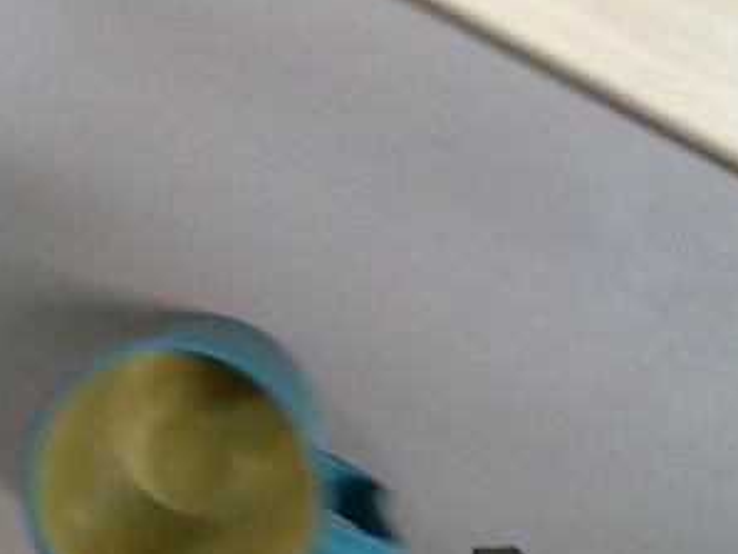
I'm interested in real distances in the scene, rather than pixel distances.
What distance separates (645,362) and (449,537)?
0.093m

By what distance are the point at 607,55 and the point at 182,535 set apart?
22.0 centimetres

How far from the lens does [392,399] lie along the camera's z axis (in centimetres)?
34.8

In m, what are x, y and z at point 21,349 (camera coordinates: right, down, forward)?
(-0.128, 0.027, 0.344)

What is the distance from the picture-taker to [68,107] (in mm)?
339

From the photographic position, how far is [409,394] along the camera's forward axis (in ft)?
1.142

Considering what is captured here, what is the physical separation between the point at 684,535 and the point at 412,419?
0.103 m

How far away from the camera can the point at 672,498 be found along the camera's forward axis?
35.5 cm

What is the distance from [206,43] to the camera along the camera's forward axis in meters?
0.339

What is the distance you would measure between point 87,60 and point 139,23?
0.023 metres

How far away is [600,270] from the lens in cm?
35.0

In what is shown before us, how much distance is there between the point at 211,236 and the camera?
0.343 metres

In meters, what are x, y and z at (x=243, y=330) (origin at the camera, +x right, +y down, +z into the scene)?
(-0.045, 0.019, 0.339)

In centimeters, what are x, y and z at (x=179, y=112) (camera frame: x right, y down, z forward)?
(-6.9, -6.0, 34.0)

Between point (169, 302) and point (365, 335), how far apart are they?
0.235 feet

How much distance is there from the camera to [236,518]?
33.7 centimetres

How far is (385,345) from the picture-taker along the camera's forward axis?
34.7cm

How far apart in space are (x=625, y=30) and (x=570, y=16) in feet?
0.062
